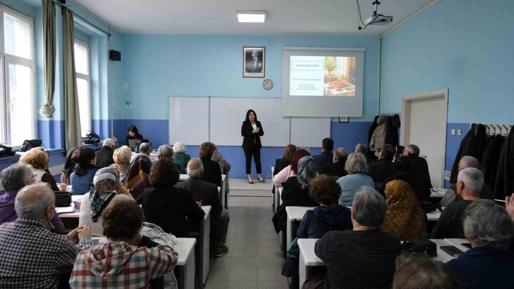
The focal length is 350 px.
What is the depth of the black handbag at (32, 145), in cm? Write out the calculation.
Edges: (19, 149), (42, 142)
True span: about 34.7 cm
Apparent span = sqrt((42 - 19)^2 + (149 - 142)^2) = 24 px
Distance = focal length * true span / apparent span = 350 * 34.7 / 24 = 506.0 cm
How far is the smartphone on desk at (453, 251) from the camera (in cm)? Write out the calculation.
Edges: (440, 247), (463, 252)
True span: about 15.2 cm
Apparent span = sqrt((463 - 440)^2 + (252 - 247)^2) = 24 px
Distance = focal length * true span / apparent span = 350 * 15.2 / 24 = 221.7 cm
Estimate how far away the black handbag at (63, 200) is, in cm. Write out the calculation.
Edges: (55, 199), (71, 199)
True span: about 14.6 cm
Apparent span = 71 - 55 = 16 px
Distance = focal length * true span / apparent span = 350 * 14.6 / 16 = 319.4 cm
